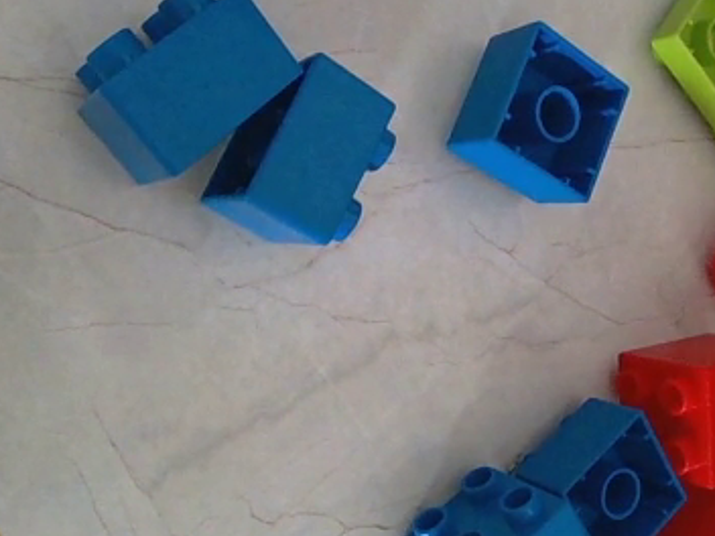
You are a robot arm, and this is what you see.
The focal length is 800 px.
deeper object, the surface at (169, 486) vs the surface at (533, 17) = surface at (533, 17)
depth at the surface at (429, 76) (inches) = 7.6
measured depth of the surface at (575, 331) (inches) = 8.6
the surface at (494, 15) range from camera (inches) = 7.9
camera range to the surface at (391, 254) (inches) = 7.5
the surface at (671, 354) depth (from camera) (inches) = 8.6
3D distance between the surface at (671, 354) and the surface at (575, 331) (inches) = 1.1
